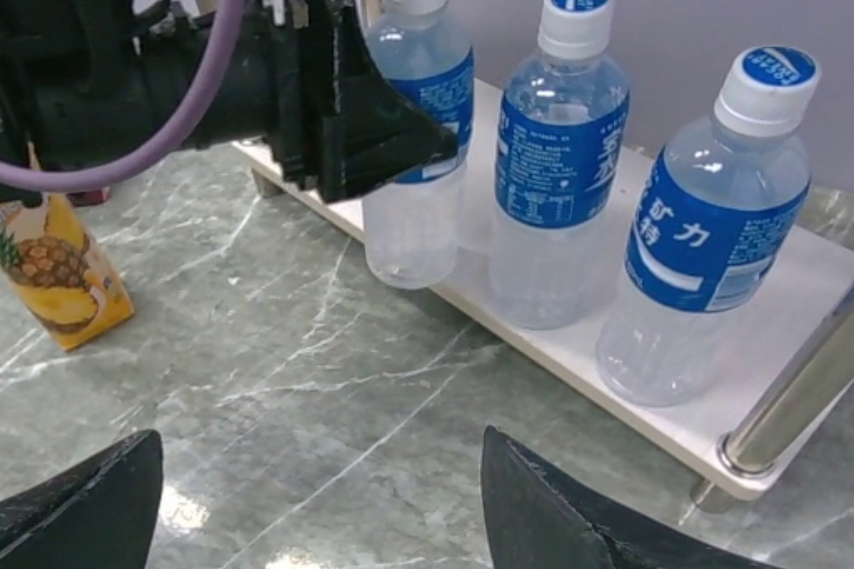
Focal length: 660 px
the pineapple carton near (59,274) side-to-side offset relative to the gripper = left: 21.5 cm
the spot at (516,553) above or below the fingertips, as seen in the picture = below
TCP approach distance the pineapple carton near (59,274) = 29.4 cm
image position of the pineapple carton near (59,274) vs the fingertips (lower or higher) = higher
